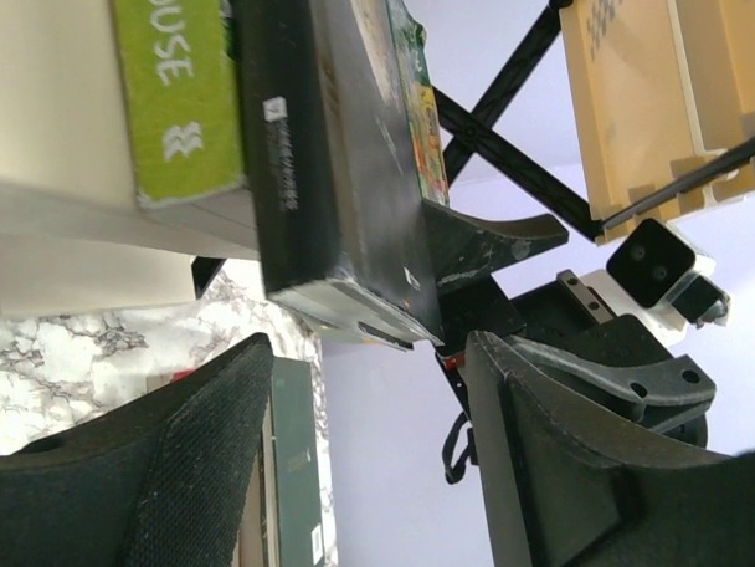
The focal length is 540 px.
[request] Where does the green book near (170,1) sit laterally compared with the fingertips? Answer in cm.
[reply] left by 3.4 centimeters
[request] Robot self-check: advance 5 centimeters in gripper direction; still short of the green book near (170,1)? Write 1 for yes and 0 for no.
[reply] 0
